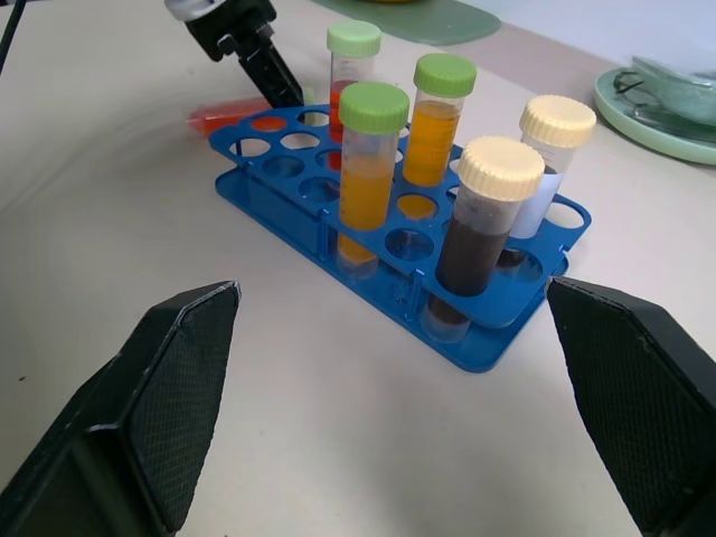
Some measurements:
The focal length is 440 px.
lens-to-blue rack at x=391, y=241 distance (centimetres):
25.3
farther from viewpoint the surface at x=229, y=234 vs the surface at x=479, y=332:
surface at x=229, y=234
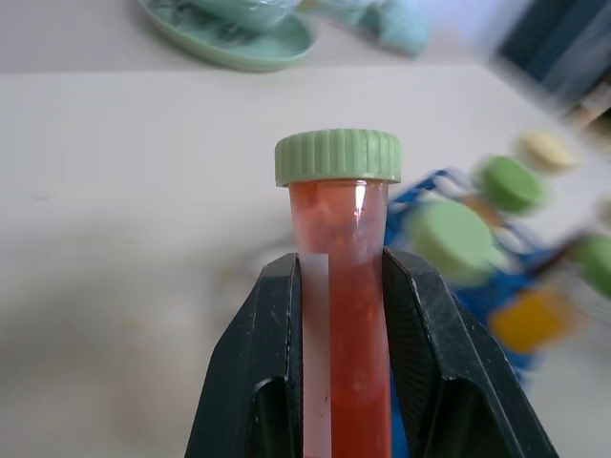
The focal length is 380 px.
lens-to-red test tube at x=345, y=276 distance (centimetres):
9.2
farther from viewpoint the surface at x=453, y=203 vs the surface at x=304, y=198:
surface at x=453, y=203
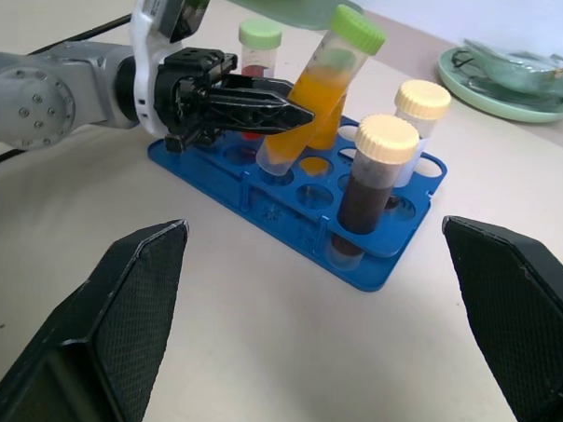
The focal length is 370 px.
lens-to-tilted yellow tube at x=309, y=101 distance (centimetres):
24.1
farther from viewpoint the surface at x=530, y=265 vs the surface at x=249, y=242:
surface at x=249, y=242
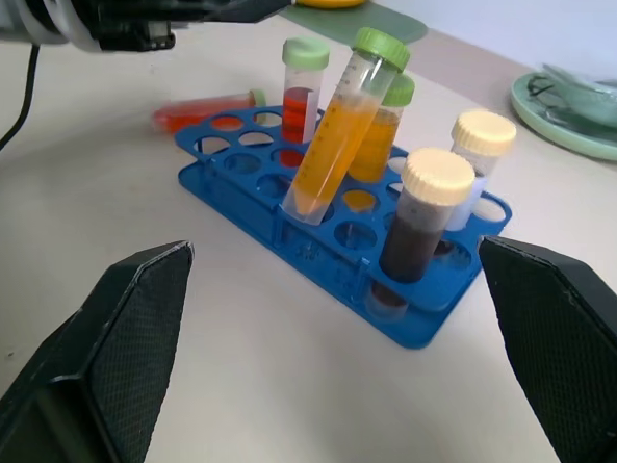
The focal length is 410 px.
lens-to-red tube at x=299, y=95 distance (centimetres):
30.7
farther from viewpoint the surface at x=421, y=204 vs the tall yellow-orange tube at x=337, y=133:
tall yellow-orange tube at x=337, y=133
